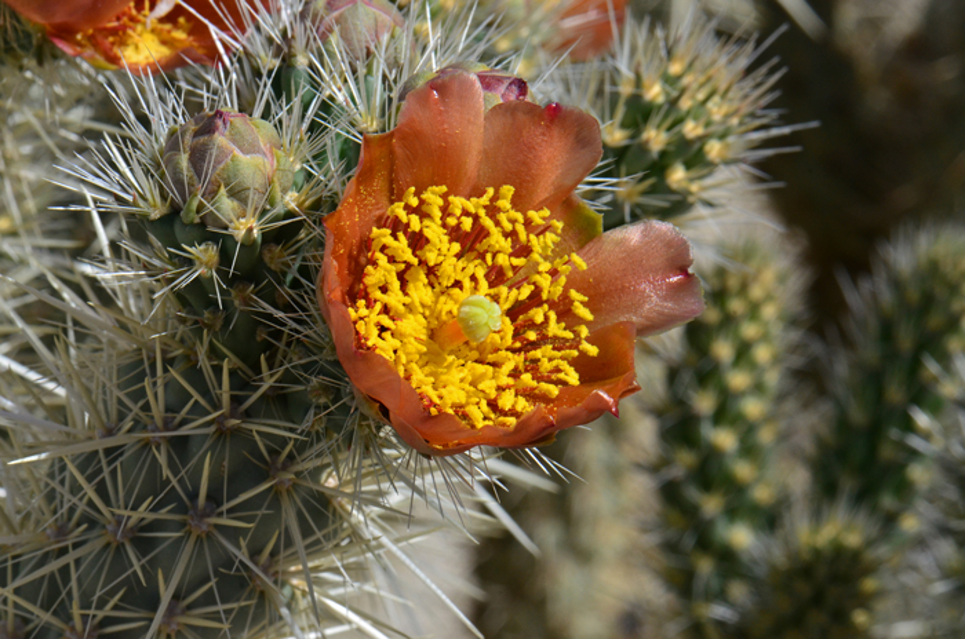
How far from the camera would you say the wilted orange flower @ column 490, row 274 is? A rough figure will do.
I'd say 175 mm.

Next: the cholla cactus segment @ column 725, row 433 or the yellow stamen cluster @ column 463, row 269, which is closer to the camera?
Going with the yellow stamen cluster.

In terms of depth, which comes first from the camera: pixel column 739, row 281 or the green cactus bud @ column 226, row 170?
I'd say the green cactus bud @ column 226, row 170.

